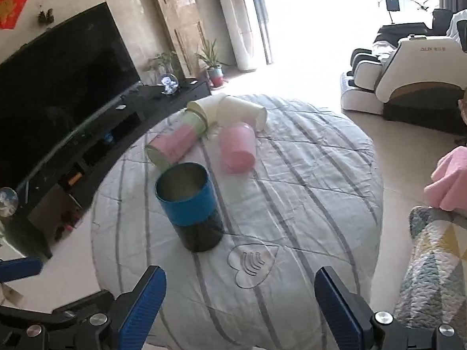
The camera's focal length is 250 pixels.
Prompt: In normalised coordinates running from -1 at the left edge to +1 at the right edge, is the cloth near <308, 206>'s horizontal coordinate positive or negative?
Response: Positive

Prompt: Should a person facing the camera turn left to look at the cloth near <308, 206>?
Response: Yes

